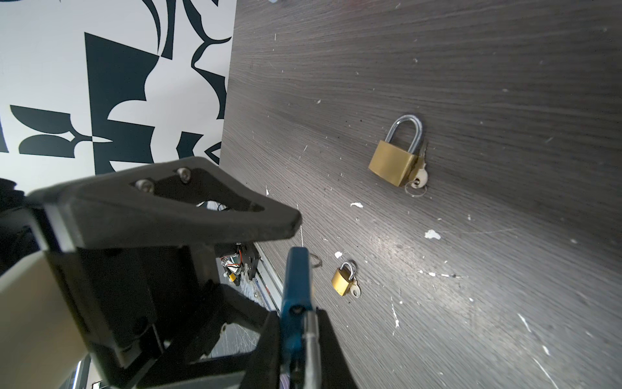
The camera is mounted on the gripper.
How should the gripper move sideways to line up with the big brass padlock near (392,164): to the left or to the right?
right
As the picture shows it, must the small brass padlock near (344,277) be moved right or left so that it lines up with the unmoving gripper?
left
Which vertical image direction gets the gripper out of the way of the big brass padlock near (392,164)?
down
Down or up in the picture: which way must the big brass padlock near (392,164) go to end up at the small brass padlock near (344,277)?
down
